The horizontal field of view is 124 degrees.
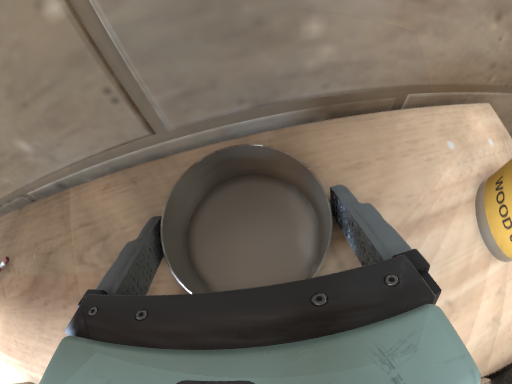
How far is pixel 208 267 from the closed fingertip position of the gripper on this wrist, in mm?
48

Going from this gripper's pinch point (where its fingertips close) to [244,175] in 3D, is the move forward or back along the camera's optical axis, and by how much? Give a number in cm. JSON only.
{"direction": "forward", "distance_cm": 3.3}

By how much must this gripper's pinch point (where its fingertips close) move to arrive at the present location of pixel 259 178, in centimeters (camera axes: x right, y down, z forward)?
(0.9, -2.5, 3.1)

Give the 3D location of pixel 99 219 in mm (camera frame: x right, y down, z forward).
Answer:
(-146, 26, 187)

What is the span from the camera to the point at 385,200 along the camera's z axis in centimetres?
16.4

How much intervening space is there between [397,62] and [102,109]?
0.757ft

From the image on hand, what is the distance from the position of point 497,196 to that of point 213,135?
0.25 meters

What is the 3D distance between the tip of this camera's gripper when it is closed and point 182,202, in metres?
0.04

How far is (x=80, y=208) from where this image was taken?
195mm

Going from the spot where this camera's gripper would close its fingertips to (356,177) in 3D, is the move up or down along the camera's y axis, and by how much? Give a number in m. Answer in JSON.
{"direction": "up", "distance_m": 0.026}

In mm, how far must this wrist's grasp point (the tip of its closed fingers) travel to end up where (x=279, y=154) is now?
44

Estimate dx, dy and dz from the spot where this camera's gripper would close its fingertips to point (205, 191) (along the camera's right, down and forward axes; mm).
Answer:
(-32, -15, 28)

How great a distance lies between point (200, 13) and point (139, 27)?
0.04 metres

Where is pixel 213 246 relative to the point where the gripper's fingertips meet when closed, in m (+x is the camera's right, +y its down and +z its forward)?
(-0.024, 0.024, 0.013)

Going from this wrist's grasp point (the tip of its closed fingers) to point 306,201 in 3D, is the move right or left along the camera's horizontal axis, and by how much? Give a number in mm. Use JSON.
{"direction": "right", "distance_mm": 43}

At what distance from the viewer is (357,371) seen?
34mm

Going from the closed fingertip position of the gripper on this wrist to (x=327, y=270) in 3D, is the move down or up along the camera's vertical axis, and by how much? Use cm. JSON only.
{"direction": "down", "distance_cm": 3.8}

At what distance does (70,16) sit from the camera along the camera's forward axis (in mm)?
74

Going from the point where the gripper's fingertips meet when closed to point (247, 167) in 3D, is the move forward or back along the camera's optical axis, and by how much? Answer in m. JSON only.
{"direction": "forward", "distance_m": 0.024}

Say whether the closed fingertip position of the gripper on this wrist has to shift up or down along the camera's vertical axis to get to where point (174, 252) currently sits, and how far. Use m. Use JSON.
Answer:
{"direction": "down", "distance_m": 0.023}
